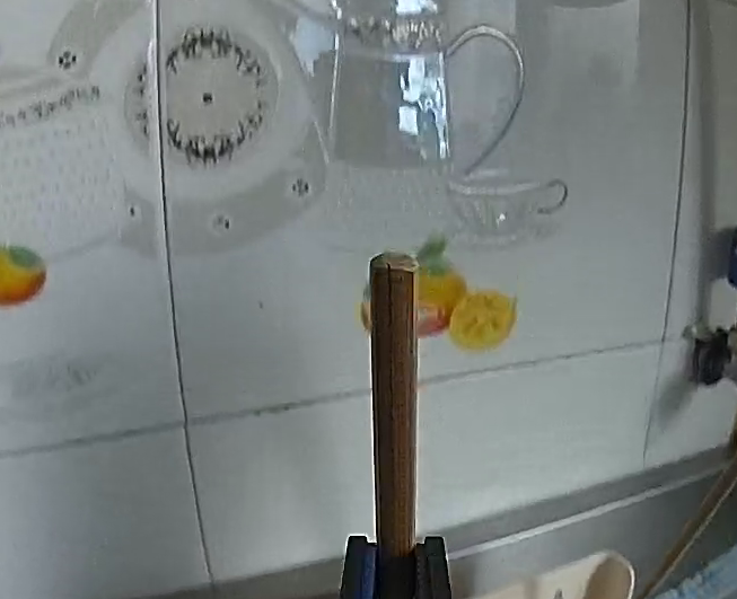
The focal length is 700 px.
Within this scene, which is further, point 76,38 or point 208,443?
point 208,443

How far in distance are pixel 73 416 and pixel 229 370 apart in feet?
0.278

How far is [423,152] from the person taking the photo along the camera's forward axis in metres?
0.362

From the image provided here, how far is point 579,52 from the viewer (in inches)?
15.00

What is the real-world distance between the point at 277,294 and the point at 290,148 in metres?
0.074

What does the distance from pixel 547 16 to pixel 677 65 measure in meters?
0.110

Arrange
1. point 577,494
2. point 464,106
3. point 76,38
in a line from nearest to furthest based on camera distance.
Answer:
1. point 76,38
2. point 464,106
3. point 577,494

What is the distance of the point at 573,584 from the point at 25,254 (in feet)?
1.099

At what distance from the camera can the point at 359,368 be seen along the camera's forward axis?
38.2cm

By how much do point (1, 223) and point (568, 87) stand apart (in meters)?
0.312

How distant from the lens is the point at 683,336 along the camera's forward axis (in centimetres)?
47.7

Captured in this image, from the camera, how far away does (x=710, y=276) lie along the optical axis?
1.547 ft

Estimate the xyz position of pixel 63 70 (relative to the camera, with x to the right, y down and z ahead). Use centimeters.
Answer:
(-13.8, -10.7, 28.4)

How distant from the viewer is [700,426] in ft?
1.686

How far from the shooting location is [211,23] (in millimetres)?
305

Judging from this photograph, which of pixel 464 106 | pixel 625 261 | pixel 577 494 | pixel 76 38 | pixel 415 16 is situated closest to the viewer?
pixel 76 38

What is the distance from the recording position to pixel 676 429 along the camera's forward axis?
1.648ft

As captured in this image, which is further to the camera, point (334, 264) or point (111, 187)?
point (334, 264)

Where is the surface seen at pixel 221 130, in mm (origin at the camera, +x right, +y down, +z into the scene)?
(-70, -81, 321)

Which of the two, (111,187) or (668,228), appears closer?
(111,187)

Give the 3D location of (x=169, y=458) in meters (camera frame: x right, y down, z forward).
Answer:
(-0.106, 0.083, 0.353)

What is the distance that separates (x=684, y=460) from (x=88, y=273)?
0.456m

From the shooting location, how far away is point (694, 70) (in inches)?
16.41
